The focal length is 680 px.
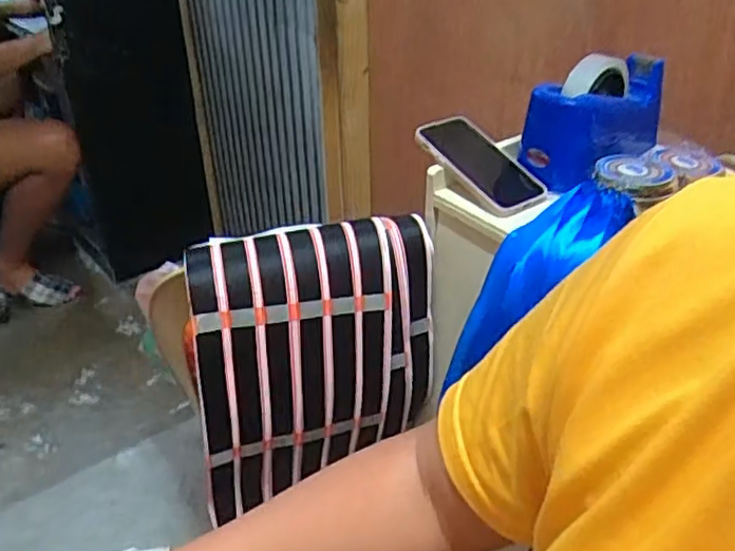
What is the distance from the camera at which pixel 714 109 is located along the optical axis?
933 millimetres

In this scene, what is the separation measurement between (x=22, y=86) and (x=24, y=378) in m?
0.89

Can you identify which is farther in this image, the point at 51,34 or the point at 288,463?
the point at 51,34

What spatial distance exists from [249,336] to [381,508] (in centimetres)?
31.5

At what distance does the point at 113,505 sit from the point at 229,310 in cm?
90.3

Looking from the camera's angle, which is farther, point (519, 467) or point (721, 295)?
point (519, 467)

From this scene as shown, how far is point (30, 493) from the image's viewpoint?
1410mm

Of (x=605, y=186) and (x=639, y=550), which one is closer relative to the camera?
(x=639, y=550)

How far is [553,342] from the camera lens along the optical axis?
299 mm

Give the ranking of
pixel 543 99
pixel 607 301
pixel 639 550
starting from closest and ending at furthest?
1. pixel 639 550
2. pixel 607 301
3. pixel 543 99

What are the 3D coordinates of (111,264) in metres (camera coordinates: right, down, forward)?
(-0.807, -0.035, 2.130)

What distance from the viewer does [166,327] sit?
0.85 m

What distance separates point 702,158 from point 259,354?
1.782ft

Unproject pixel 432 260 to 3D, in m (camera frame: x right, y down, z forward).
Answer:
(0.073, -0.017, 0.764)

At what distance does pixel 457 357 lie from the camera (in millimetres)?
681

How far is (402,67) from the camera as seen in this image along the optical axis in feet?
4.20

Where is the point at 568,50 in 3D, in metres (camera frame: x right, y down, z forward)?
(0.332, -0.372, 1.116)

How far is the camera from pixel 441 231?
76.9 cm

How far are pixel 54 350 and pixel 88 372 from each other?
5.52 inches

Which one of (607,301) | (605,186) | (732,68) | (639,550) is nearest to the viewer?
(639,550)

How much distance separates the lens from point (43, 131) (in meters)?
1.75

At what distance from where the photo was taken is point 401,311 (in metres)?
0.75

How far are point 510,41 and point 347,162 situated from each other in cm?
57.8
